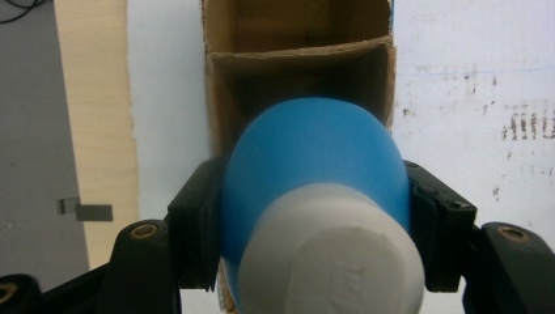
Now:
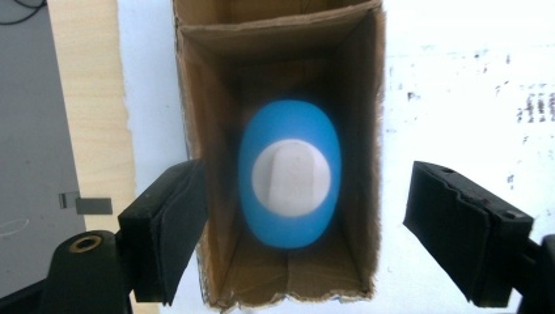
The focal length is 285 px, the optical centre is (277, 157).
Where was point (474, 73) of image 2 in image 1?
[464, 93]
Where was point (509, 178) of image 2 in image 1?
[495, 191]
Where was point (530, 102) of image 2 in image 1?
[514, 121]
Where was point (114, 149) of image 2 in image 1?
[117, 157]
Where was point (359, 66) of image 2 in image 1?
[368, 90]
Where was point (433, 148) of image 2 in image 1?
[426, 162]
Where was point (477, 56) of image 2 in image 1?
[466, 78]
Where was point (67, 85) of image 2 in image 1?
[72, 93]
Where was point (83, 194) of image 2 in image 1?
[83, 200]
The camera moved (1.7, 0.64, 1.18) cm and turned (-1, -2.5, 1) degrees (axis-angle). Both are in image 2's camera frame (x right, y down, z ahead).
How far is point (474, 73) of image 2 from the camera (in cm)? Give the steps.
In image 1: (464, 93)
Lens distortion: small
Without the rotation = (464, 93) rotated by (1, 2.5, -1) degrees = (482, 82)
Shift in y = 82 − 73 = 9 px, too small to triangulate
Depth ≈ 29.1 cm
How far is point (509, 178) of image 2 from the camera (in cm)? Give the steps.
In image 1: (495, 191)
Lens distortion: small
Without the rotation = (495, 191) rotated by (1, 2.5, -1) degrees = (516, 183)
Shift in x = 516 − 509 = 7 px, too small to triangulate
Depth ≈ 30.6 cm
